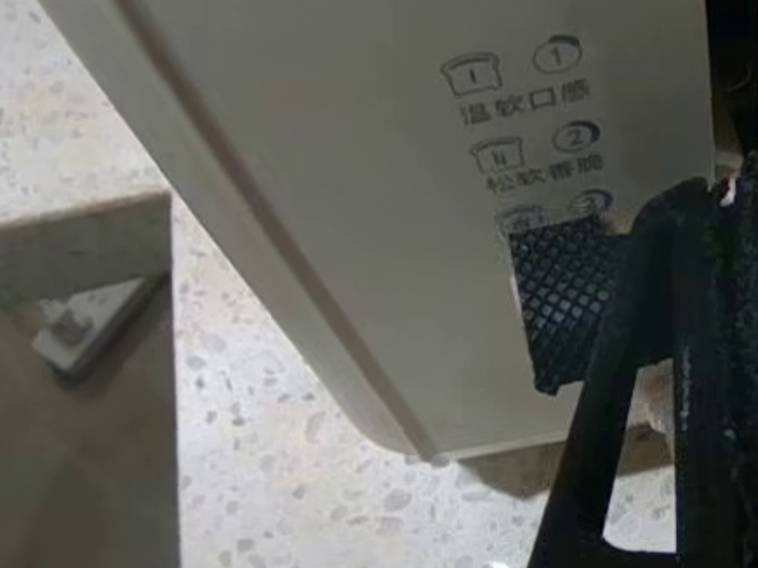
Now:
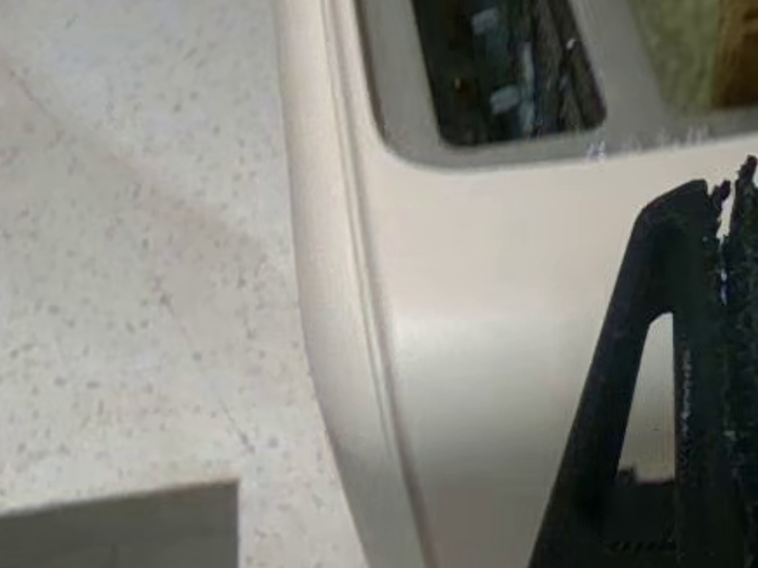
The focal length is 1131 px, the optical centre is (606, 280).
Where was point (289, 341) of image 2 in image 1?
hidden
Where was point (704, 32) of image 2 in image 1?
out of view
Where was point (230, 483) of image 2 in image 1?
[162, 196]
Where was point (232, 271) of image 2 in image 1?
out of view
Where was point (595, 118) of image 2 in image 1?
out of view
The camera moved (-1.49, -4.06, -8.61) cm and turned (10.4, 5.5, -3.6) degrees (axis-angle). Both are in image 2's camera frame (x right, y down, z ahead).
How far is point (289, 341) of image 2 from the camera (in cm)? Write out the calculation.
In image 1: hidden, so can't triangulate
Depth by eye ≈ 36.4 cm
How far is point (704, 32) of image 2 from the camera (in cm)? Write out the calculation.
In image 1: out of view, so can't triangulate
Depth by eye ≈ 20.4 cm
